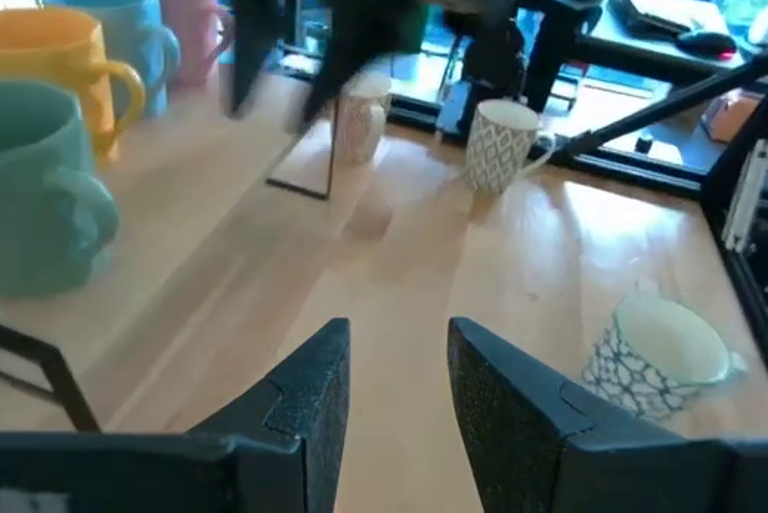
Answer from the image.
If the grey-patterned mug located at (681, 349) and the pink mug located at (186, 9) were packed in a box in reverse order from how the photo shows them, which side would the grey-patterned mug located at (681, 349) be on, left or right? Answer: left
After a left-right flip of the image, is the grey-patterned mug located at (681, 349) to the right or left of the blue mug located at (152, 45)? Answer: left
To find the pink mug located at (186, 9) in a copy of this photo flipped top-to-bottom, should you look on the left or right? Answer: left
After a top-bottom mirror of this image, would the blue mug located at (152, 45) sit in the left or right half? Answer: left
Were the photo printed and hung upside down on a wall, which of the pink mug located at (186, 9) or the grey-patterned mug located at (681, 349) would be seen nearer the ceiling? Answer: the grey-patterned mug
